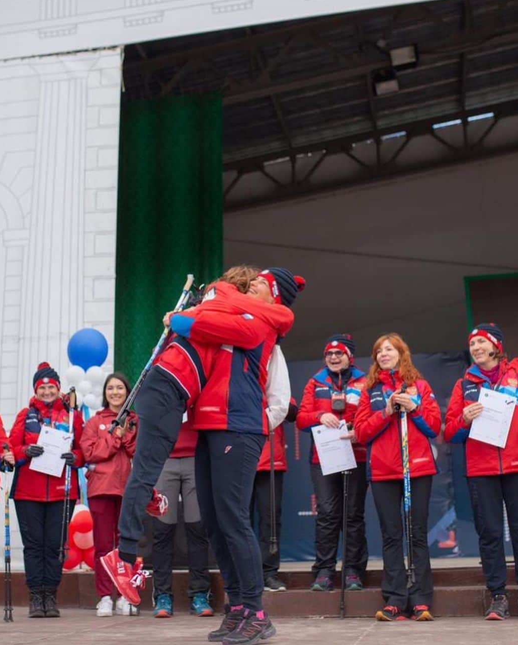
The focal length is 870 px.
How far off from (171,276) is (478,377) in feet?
13.8

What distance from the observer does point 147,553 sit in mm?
4844

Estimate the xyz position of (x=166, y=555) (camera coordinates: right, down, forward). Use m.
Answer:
(-0.44, 1.12, 4.20)

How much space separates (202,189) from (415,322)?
131 inches

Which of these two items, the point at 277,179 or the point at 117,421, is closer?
the point at 117,421

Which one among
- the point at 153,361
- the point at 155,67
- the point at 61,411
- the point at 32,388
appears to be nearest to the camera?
the point at 153,361

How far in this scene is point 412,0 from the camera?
5613 millimetres

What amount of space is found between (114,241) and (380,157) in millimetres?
5369

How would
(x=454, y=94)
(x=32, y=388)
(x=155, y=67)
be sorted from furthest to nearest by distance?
(x=454, y=94)
(x=155, y=67)
(x=32, y=388)

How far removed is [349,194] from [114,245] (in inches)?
201

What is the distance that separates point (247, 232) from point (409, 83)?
2.57m

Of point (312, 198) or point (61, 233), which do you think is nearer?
point (61, 233)

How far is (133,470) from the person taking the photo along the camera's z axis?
9.10 feet

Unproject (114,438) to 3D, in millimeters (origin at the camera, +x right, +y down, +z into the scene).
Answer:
(-722, 583, 4373)

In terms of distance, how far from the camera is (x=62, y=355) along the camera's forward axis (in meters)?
5.77

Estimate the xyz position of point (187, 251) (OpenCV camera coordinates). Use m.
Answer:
(-0.64, -0.64, 7.85)

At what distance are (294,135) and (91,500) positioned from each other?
262 inches

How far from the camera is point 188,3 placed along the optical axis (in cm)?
596

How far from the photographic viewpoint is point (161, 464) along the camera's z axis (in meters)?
2.78

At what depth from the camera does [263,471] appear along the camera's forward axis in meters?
4.59

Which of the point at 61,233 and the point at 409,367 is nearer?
the point at 409,367

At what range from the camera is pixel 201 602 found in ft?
13.7

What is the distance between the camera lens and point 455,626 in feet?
11.3
